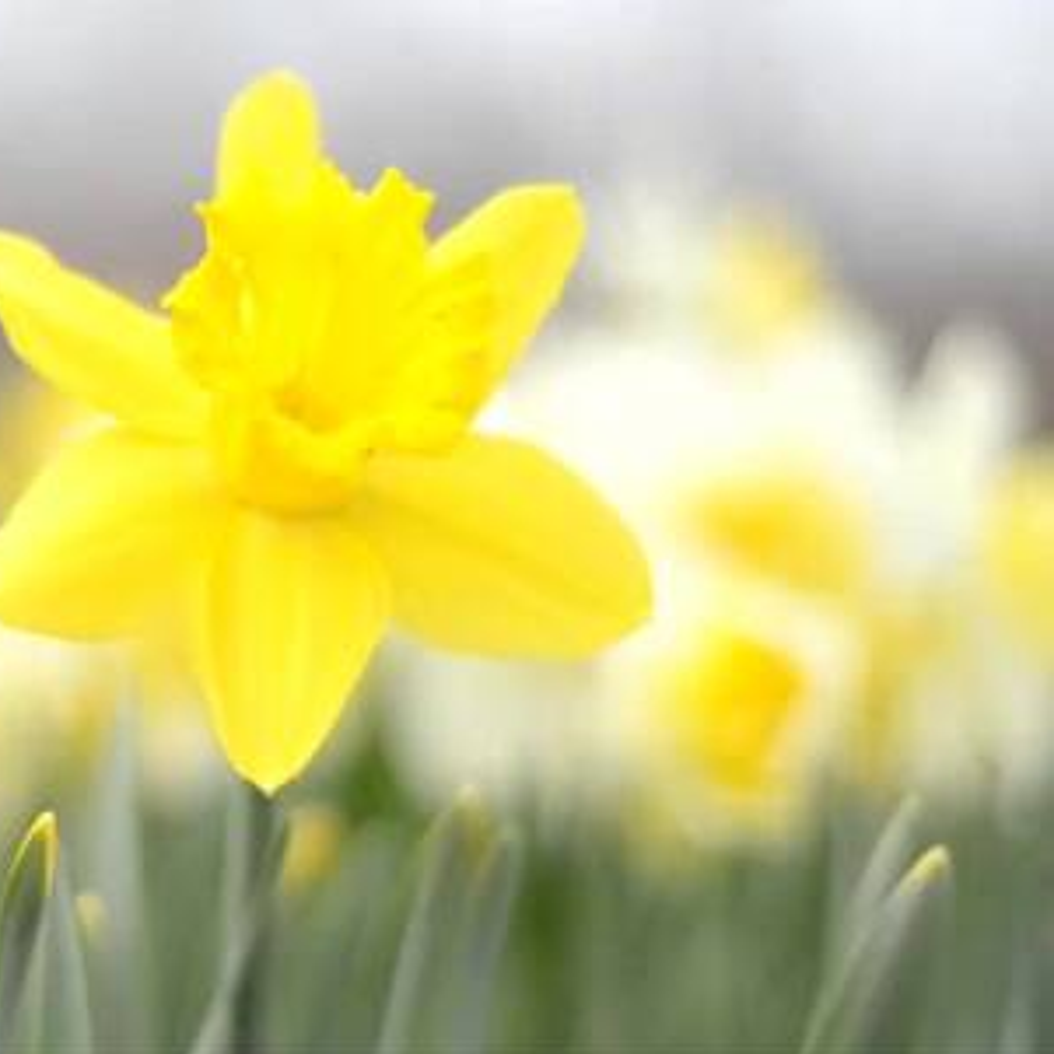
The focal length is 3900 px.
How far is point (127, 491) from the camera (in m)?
0.53
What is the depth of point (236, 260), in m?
0.54
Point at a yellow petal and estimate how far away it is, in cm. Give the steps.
Location: (502, 551)
Edges: (362, 495), (646, 611)
Size in pixels = sqrt((646 - 362)**2 + (611 - 495)**2) = 307 px
True size ~ 4.2 cm
Depth = focal length * true size / size in pixels = 3900 * 4.2 / 307 = 53.4 cm
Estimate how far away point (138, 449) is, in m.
0.53
